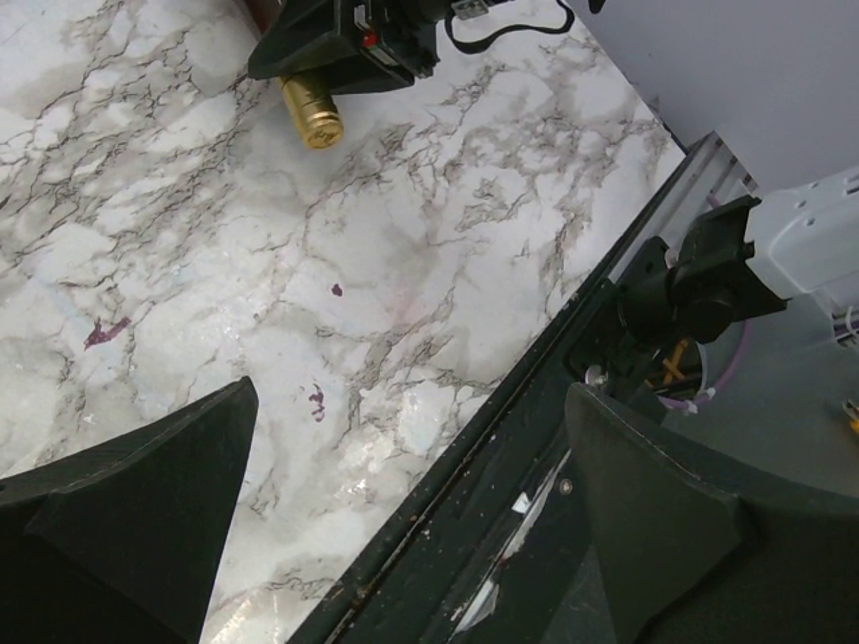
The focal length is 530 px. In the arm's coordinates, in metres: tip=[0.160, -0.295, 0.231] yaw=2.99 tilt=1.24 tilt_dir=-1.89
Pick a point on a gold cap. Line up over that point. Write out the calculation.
Gold cap: pixel (312, 106)
Spot straight below the gripper: (274, 456)
Offset right in the picture ≈ -0.013 m (measured parallel to the ground, though from here the point appears right of the landing spot)
Offset up in the picture ≈ 0.196 m
Picture right, in the arm's axes = (cos(yaw), sin(yaw)) = (cos(2.99), sin(2.99)) = (-0.989, 0.151)
Picture up, in the arm's axes = (-sin(yaw), cos(yaw)) = (-0.151, -0.989)
Move = offset right · picture right + offset up · picture up = -0.013 · (-0.989, 0.151) + 0.196 · (-0.151, -0.989) = (-0.017, -0.196) m
New position = tip + move = (0.160, -0.295) + (-0.017, -0.196) = (0.143, -0.491) m
Length of the move = √((-0.017)² + (-0.196)²) = 0.197 m
Already lined up (within 0.02 m)? 0.197 ≥ 0.02, so no
